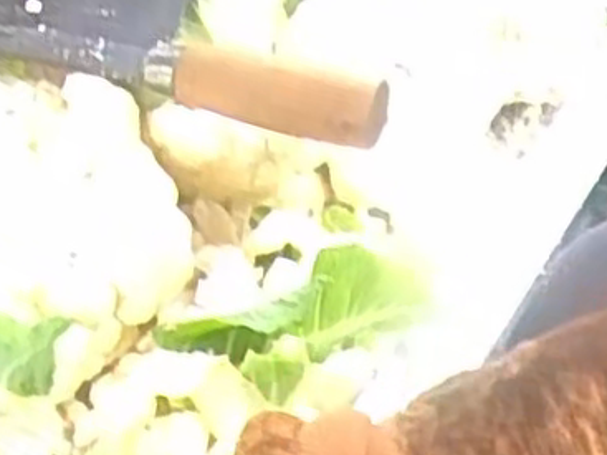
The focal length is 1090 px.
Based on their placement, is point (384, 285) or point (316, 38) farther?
point (316, 38)

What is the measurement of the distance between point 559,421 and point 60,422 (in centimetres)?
24.8

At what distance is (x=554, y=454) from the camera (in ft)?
0.819

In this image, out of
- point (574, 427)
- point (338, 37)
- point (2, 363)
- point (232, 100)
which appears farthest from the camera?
point (338, 37)

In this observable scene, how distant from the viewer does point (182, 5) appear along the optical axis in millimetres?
480

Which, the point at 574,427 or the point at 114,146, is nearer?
the point at 574,427

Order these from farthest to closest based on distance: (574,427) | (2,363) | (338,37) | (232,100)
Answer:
(338,37) > (232,100) > (2,363) > (574,427)

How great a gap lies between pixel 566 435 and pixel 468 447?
0.023m

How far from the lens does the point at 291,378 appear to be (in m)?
0.429

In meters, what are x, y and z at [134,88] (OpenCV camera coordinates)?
(-0.072, -0.059, 0.465)

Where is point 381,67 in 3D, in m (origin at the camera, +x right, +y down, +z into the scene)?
(0.039, -0.080, 0.546)

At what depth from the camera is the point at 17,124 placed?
47.8 centimetres

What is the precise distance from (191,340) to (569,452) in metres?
0.227

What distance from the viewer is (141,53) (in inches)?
18.43

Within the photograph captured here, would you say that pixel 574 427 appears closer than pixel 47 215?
Yes

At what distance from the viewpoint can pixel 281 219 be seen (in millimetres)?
495

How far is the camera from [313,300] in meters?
0.443

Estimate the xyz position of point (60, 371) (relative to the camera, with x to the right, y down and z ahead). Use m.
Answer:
(-0.091, 0.054, 0.406)

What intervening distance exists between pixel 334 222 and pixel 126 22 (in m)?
0.135

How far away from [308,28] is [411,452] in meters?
0.357

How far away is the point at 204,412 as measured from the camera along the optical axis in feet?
1.424

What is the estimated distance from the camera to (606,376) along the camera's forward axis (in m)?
0.261

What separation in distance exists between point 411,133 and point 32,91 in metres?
0.194
